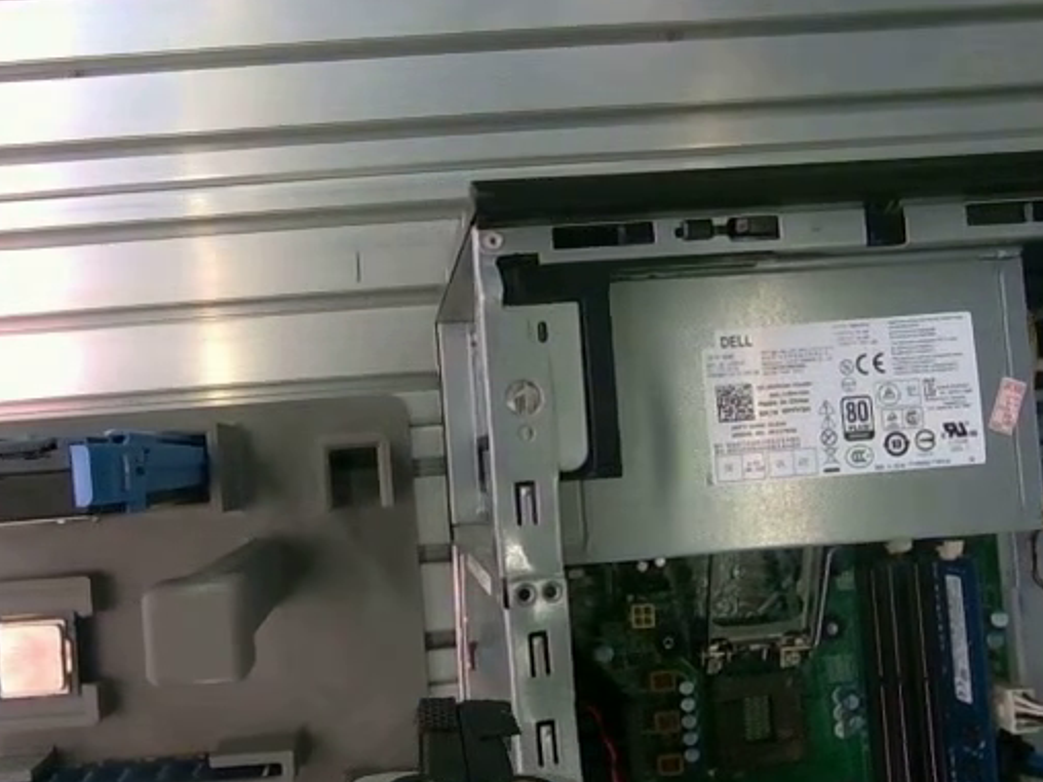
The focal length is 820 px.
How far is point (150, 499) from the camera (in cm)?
26.6
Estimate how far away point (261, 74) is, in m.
0.384
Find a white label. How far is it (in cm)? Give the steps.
Location: (861, 395)
Edges: (709, 409), (977, 387)
Size in pixels = sqrt((977 - 709)**2 + (409 - 387)**2) = 269 px
Actual size ~ 7.6 cm
Distance = focal length * actual size / size in pixels = 820 * 7.6 / 269 = 23.2 cm
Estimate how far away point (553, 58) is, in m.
0.387
